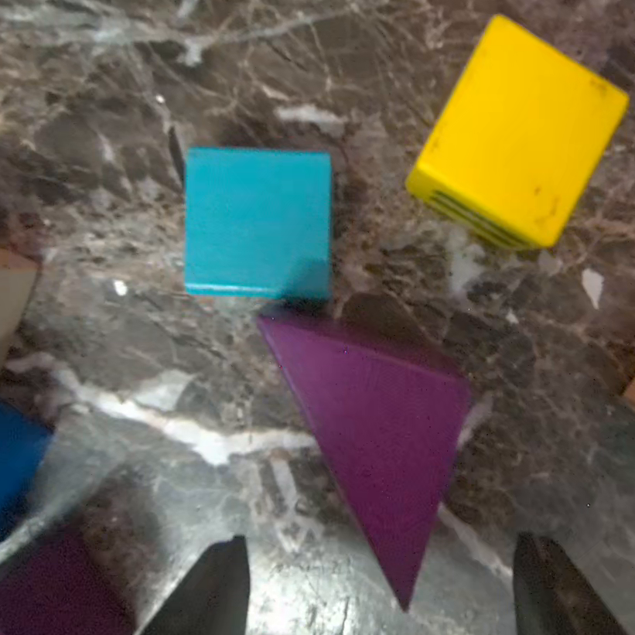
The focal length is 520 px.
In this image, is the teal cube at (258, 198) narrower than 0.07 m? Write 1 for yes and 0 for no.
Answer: 1
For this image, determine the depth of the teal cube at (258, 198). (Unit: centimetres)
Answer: 10.7 cm.
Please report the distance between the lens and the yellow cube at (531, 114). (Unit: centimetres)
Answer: 9.3 cm.
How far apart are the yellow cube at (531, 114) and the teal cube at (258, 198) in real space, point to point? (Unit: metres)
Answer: 0.055 m.
